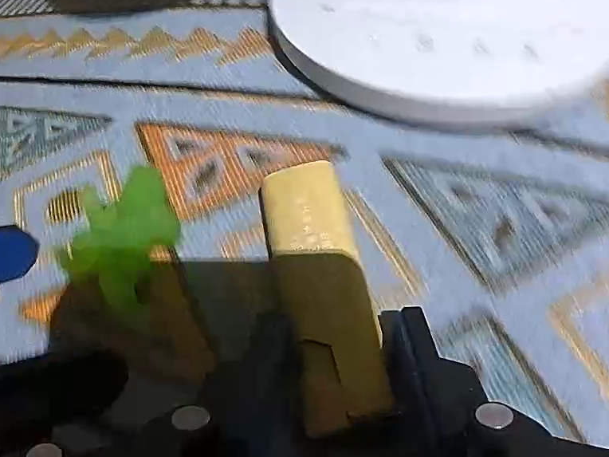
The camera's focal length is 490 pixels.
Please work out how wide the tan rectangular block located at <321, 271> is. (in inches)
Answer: I'd say 0.9 in.
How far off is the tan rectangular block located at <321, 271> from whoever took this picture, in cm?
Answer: It's roughly 12.8 cm from the lens.
